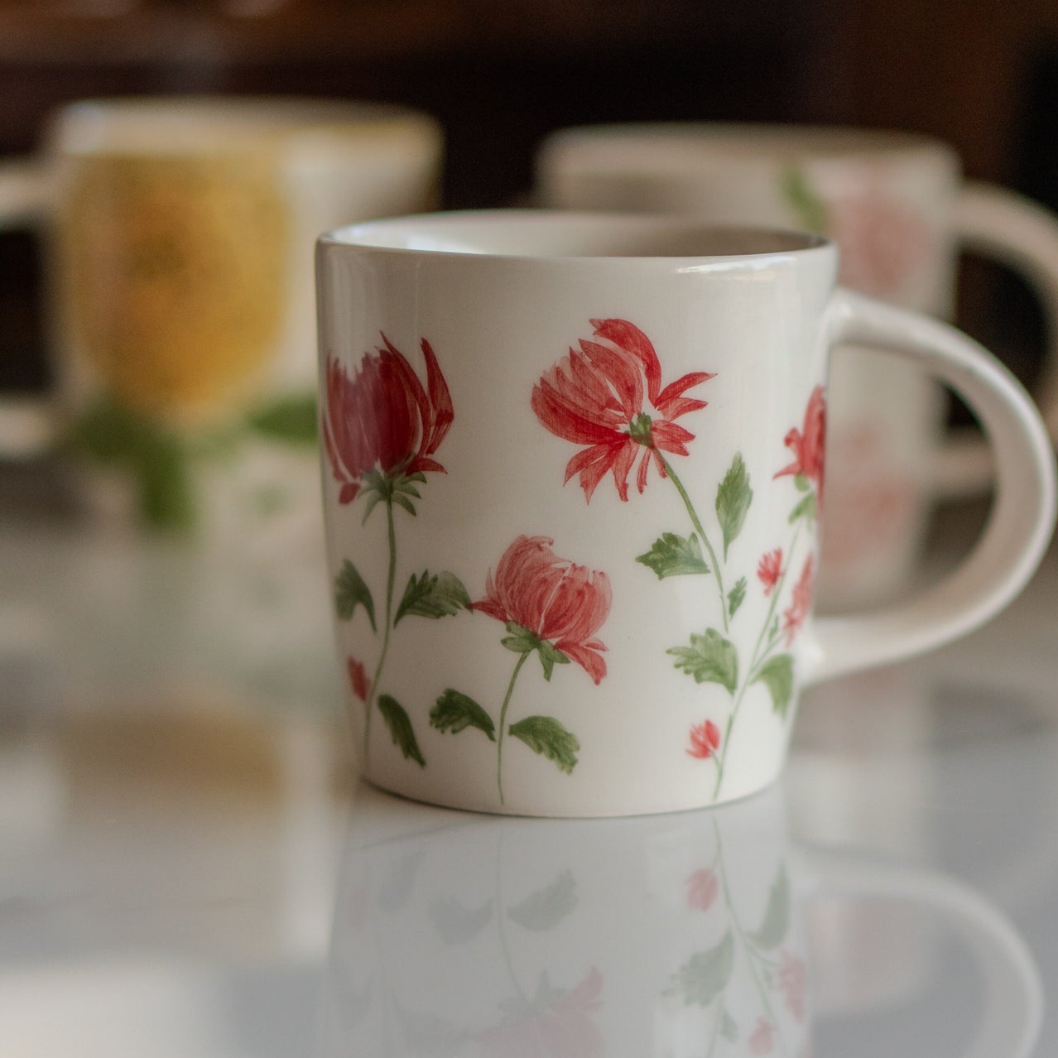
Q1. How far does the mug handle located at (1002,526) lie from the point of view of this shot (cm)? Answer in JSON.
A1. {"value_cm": 45.3}

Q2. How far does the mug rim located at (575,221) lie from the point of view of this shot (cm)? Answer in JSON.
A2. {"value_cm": 46.8}

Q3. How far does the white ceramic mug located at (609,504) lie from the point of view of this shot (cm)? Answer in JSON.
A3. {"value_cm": 41.5}

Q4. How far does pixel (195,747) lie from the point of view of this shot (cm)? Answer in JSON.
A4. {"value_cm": 46.6}

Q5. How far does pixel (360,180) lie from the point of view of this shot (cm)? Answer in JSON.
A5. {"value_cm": 57.4}

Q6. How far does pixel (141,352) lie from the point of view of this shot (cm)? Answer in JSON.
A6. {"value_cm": 57.5}

